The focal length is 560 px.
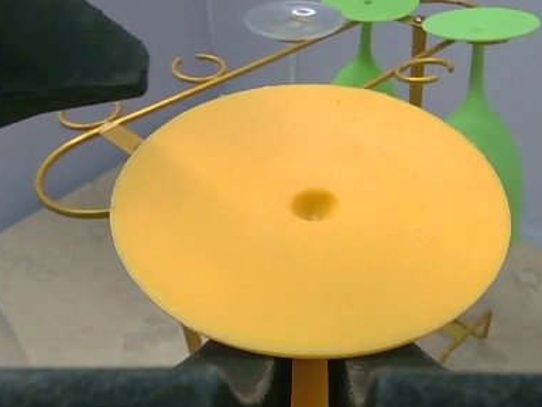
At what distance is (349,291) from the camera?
0.09 m

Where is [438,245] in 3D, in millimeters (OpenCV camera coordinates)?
(30, 7, 97)

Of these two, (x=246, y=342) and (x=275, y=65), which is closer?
(x=246, y=342)

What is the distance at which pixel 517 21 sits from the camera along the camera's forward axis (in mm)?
351

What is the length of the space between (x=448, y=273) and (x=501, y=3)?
0.59m

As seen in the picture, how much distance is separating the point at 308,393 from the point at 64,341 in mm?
578

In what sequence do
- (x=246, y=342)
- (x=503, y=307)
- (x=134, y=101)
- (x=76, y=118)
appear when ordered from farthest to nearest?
(x=134, y=101) > (x=76, y=118) > (x=503, y=307) > (x=246, y=342)

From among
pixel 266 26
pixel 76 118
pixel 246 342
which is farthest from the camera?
pixel 76 118

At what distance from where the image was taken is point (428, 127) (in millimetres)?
119

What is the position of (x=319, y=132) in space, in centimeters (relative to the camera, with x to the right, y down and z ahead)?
(1.1, -1.5, 12.0)

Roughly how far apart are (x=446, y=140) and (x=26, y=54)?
9.9 centimetres

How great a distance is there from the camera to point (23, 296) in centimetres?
66.2

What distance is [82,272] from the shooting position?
68.6cm

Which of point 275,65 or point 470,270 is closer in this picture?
point 470,270

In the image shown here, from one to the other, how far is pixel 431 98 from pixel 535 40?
0.16 meters

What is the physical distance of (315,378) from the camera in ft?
0.29

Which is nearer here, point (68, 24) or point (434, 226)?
point (434, 226)

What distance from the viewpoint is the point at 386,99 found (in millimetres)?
126

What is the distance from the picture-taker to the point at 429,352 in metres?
0.56

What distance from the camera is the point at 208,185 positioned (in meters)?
0.11

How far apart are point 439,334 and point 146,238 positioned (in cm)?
53.6

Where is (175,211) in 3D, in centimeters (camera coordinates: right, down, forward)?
(-1.7, 0.1, 10.4)
